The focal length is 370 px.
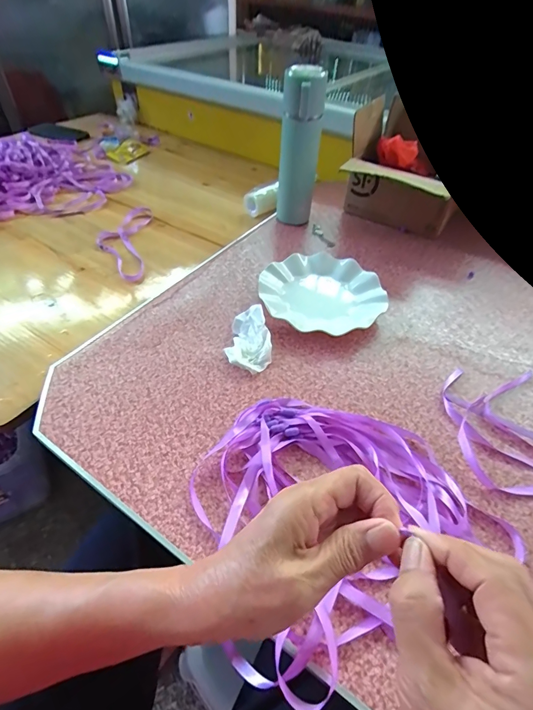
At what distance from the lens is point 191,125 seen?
101.9 centimetres

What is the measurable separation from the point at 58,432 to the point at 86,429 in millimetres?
29

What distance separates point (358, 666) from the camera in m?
0.28

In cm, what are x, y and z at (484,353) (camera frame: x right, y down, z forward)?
(29.8, -0.2, 50.8)

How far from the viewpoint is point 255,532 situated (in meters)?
0.22

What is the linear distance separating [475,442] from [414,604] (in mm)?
291

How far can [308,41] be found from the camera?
1219 millimetres

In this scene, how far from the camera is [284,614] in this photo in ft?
0.63

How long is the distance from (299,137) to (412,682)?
26.35 inches

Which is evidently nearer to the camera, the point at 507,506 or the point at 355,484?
the point at 355,484

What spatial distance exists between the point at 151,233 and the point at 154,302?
25.6 centimetres

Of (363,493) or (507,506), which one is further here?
(507,506)

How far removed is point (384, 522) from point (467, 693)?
7.4 cm

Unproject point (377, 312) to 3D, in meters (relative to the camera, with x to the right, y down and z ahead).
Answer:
(0.158, -0.060, 0.528)

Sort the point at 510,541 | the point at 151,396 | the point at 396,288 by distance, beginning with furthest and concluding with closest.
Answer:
the point at 396,288 → the point at 151,396 → the point at 510,541

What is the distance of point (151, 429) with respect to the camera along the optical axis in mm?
412

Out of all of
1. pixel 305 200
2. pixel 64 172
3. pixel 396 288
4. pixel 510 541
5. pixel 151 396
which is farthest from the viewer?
pixel 64 172

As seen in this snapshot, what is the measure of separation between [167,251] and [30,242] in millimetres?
253

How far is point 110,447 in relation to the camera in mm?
396

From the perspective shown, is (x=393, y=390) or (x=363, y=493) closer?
(x=363, y=493)

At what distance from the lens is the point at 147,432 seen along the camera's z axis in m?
0.41

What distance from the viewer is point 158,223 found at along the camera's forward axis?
2.452 feet

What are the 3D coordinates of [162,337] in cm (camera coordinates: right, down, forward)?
(-14.2, -2.3, 50.6)
